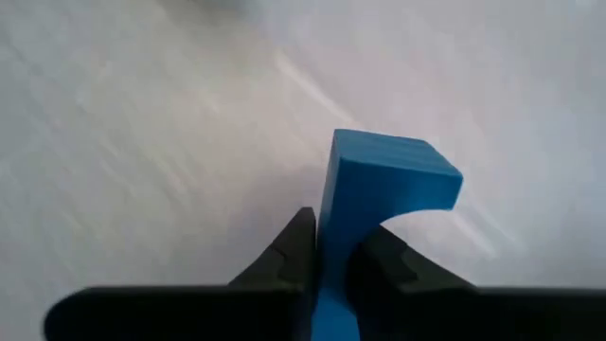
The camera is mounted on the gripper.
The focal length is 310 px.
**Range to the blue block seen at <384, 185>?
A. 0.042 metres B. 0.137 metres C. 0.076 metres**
C. 0.076 metres

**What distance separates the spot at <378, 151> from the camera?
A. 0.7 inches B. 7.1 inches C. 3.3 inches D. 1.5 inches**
C. 3.3 inches

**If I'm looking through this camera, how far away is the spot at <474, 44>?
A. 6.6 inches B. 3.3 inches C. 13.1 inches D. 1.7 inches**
A. 6.6 inches

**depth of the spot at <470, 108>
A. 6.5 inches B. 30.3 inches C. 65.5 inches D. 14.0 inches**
A. 6.5 inches

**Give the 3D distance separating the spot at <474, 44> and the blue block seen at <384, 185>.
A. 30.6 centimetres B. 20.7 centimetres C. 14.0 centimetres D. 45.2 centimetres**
C. 14.0 centimetres

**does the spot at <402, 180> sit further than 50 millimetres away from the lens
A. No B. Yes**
B. Yes

